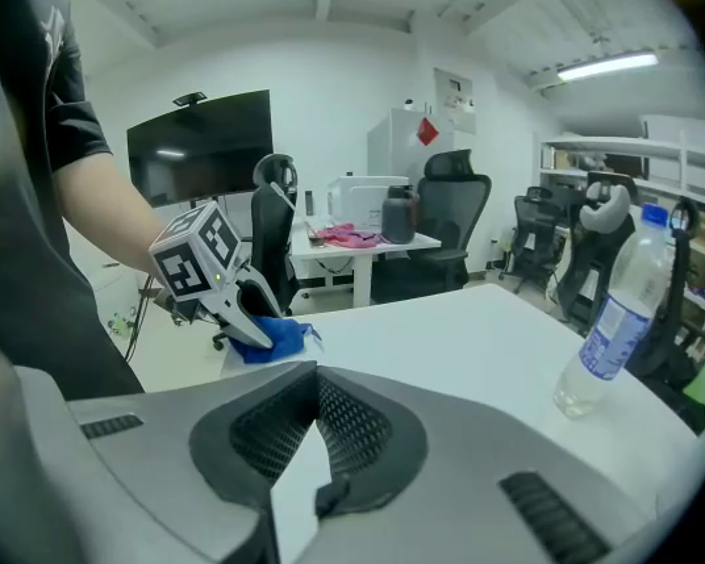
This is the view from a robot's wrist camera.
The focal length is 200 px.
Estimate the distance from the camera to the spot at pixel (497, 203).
201.4 cm

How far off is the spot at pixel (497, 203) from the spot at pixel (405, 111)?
168.5 cm

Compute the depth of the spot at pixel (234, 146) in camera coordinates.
99.7 cm

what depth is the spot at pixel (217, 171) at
103.5 cm

